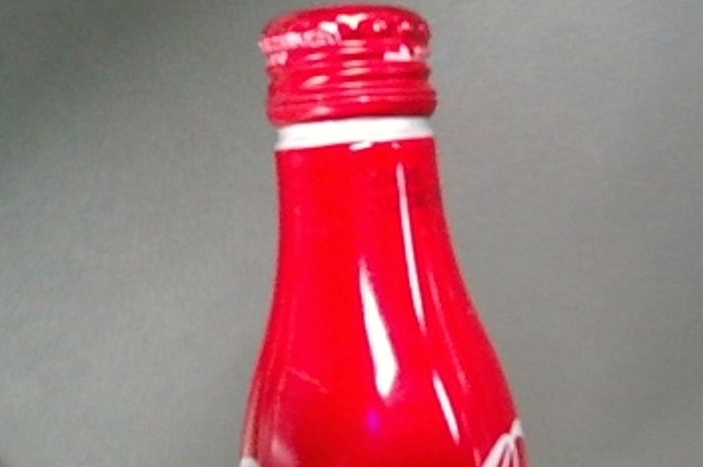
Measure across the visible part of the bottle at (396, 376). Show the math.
Physical size ≈ 4.0 cm
Edge pixels: (254, 376), (502, 376)
Size in the image = 502 − 254 = 248 px
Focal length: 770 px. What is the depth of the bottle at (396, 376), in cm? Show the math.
Depth = focal length × physical size / size in the image = 770 × 4.0 / 248 = 12.4 cm
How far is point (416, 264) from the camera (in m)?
0.12
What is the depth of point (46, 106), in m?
0.33
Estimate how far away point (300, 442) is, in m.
0.12
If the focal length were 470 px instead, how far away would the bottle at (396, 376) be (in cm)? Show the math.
Depth = focal length × physical size / size in the image = 470 × 4.0 / 248 = 7.6 cm
